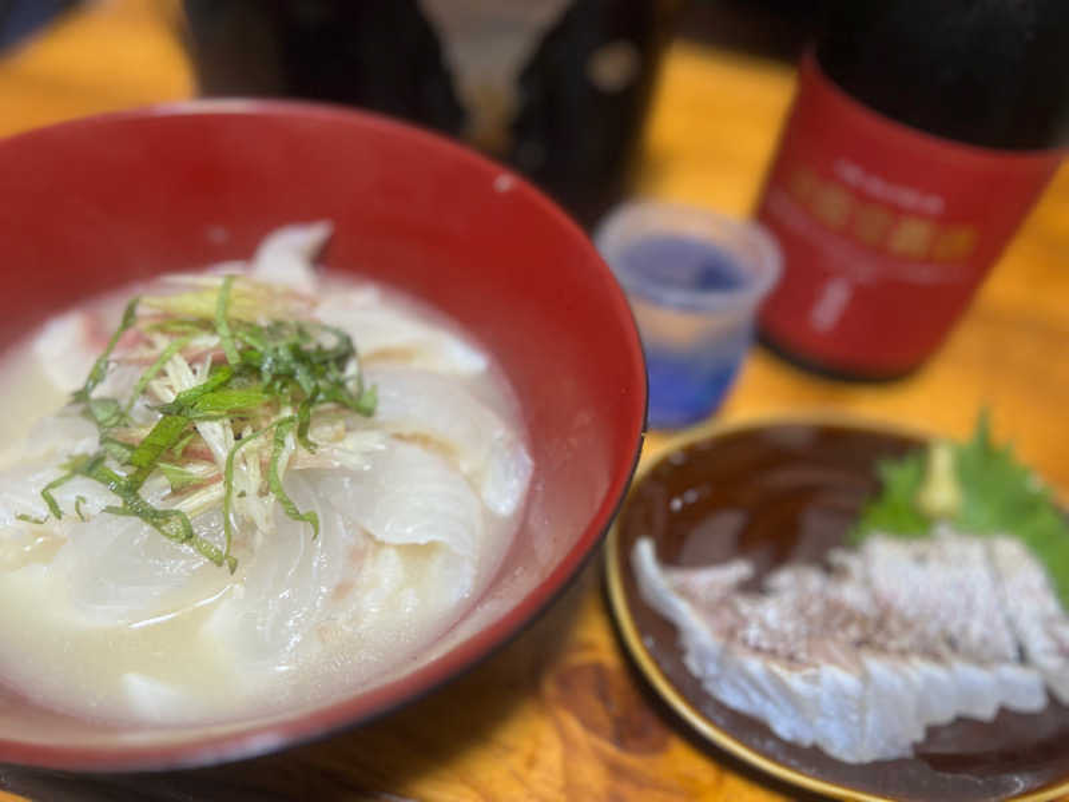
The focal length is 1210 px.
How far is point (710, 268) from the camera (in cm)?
37.7
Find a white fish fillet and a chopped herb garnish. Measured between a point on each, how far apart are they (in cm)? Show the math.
White fish fillet: at (861, 640), depth ≈ 29.3 cm
Chopped herb garnish: at (218, 401), depth ≈ 25.5 cm
Offset across the image ≈ 15.8 cm
Depth offset = 29.3 - 25.5 = 3.8 cm
Total distance = sqrt(offset across the image^2 + depth offset^2) = sqrt(15.8^2 + 3.8^2) = 16.3 cm
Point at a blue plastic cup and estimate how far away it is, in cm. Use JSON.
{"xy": [688, 298], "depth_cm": 34.8}
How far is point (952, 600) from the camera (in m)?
0.307
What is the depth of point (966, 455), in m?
0.344
